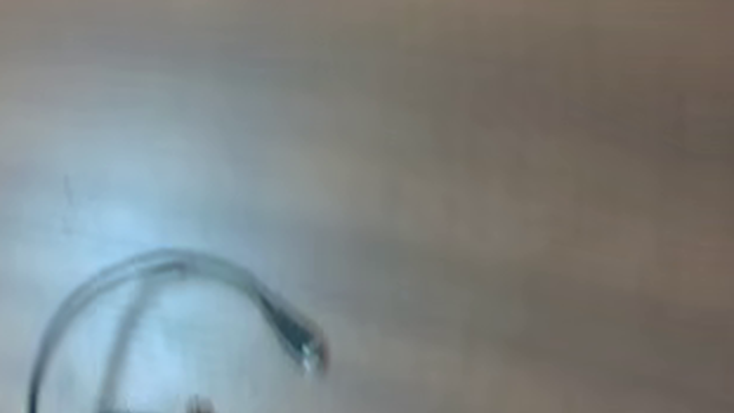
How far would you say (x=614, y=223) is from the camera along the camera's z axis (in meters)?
0.427

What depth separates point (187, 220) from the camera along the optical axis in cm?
48.8

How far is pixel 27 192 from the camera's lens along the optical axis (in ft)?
1.732

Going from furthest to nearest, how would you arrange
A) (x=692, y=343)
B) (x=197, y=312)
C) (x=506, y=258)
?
1. (x=197, y=312)
2. (x=506, y=258)
3. (x=692, y=343)

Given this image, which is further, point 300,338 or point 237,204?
point 237,204

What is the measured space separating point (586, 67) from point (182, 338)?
0.285 meters

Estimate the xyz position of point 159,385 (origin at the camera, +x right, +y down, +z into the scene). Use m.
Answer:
(-0.127, 0.110, 0.455)

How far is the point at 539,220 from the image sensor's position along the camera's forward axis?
0.436 metres

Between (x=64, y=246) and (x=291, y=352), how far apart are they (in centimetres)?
18.4

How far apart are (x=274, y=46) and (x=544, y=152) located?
7.48 inches

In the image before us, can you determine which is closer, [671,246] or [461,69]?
[671,246]

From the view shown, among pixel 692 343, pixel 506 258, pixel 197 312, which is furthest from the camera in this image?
pixel 197 312

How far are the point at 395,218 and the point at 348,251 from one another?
0.034 m

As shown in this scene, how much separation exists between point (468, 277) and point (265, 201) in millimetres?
133

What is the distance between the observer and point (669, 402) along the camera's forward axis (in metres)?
0.394

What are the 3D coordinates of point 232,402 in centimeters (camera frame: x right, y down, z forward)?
(-7.9, 11.5, 44.1)

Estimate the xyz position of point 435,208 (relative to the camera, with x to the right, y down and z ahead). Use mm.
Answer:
(37, 1, 452)

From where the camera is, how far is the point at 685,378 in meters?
0.395

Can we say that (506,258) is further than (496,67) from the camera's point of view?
No

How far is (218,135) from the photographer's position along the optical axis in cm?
50.3

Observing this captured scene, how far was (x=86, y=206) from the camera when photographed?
51.2cm

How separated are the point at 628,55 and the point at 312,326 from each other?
9.21 inches

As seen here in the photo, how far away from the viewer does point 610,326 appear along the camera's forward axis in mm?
411
